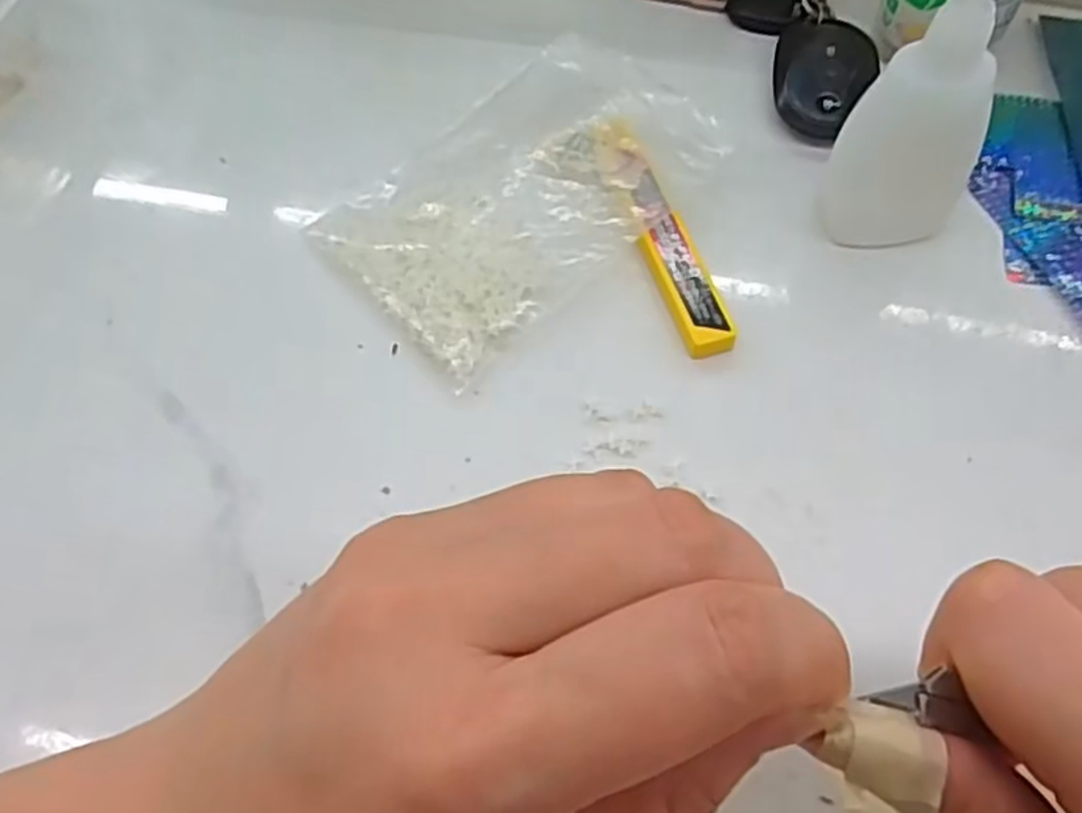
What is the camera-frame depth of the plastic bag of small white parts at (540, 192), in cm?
29.0
